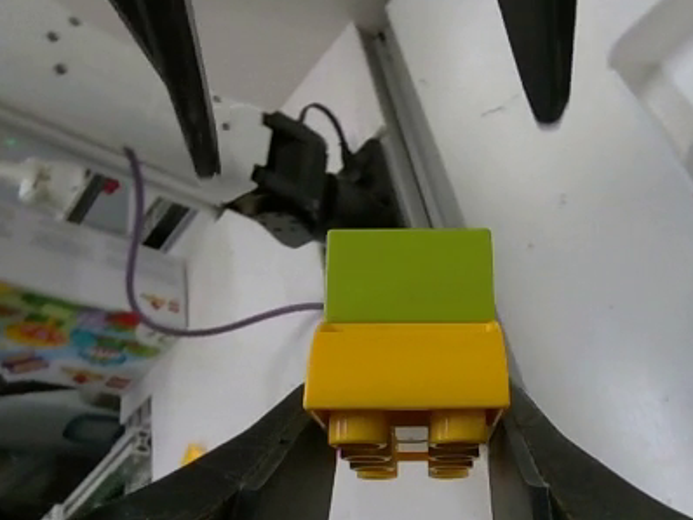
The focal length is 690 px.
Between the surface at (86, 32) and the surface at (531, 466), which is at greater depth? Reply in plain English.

the surface at (86, 32)

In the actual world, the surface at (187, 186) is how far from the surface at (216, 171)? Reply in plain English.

Somewhere around 71.3 centimetres.

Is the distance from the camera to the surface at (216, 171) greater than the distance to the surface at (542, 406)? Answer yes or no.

No.

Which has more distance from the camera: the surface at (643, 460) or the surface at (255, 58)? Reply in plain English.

The surface at (255, 58).

